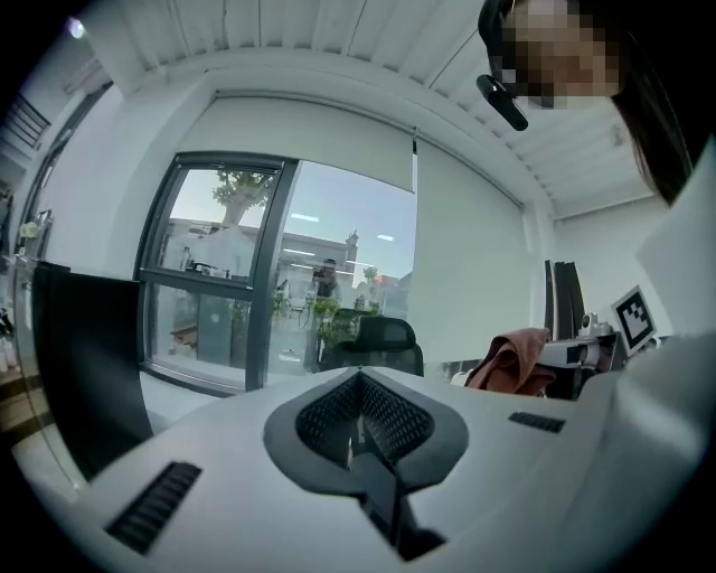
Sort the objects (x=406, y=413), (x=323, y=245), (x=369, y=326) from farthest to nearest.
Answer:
(x=323, y=245) > (x=369, y=326) > (x=406, y=413)

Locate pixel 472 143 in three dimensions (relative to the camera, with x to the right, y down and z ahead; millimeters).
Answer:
(1090, -1339, 1131)

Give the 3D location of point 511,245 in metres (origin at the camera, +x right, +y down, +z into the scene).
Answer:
(1.663, -0.424, 1.423)

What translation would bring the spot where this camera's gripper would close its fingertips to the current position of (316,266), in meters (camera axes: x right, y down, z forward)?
(-0.249, -0.158, 0.854)

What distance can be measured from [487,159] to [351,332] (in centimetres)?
209.4

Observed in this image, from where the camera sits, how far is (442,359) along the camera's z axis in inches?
42.45

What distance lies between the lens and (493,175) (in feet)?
4.465

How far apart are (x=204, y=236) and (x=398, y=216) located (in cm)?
125.4

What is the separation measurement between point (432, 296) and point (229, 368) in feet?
4.558

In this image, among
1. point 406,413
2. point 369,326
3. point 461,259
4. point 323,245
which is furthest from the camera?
point 461,259

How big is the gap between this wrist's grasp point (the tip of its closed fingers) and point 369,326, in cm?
71.6

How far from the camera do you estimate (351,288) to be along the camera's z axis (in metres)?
1.011

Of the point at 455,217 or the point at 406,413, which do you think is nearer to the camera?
the point at 406,413

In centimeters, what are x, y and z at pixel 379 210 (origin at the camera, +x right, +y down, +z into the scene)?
(14.6, -48.5, 104.8)

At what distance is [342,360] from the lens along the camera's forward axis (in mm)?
708

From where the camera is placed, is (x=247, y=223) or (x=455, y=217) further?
(x=455, y=217)

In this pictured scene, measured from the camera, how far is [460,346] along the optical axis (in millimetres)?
1131

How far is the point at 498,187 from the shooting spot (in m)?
1.438

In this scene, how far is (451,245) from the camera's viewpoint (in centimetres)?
115.1

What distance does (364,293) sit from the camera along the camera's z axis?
1027 mm

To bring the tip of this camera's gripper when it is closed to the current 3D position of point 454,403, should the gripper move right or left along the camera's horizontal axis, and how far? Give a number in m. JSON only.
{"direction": "right", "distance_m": 0.034}

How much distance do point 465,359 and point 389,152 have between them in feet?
5.588

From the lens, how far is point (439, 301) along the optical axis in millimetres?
1090

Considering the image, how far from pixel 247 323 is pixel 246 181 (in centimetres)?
89.0

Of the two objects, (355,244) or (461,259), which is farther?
(461,259)

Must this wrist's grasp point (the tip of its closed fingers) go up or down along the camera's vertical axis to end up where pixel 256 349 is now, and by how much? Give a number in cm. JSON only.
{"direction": "down", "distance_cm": 29.8}

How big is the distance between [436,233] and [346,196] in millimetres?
679
